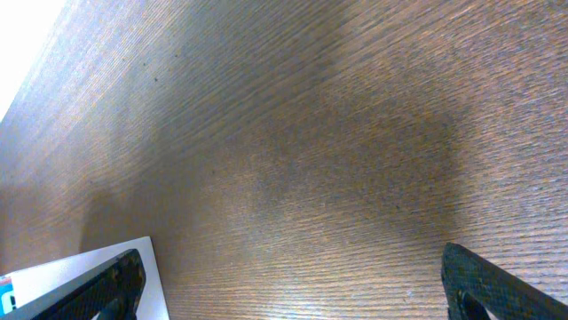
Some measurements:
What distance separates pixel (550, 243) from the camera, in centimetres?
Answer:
10.2 centimetres or so.
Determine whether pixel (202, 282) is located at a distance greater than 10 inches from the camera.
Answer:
no
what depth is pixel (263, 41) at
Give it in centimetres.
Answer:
The depth is 17.3 centimetres.
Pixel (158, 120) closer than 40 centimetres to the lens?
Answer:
yes
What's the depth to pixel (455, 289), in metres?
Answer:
Pixel (455, 289) sits about 0.079 metres away.
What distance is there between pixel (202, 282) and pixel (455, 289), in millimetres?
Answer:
About 182 millimetres.
